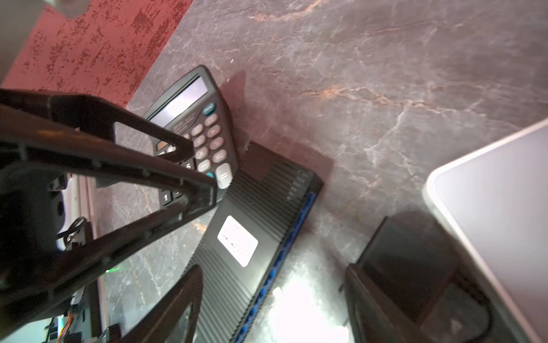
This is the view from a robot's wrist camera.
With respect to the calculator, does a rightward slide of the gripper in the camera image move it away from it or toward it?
Away from it

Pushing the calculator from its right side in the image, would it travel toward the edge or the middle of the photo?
The edge

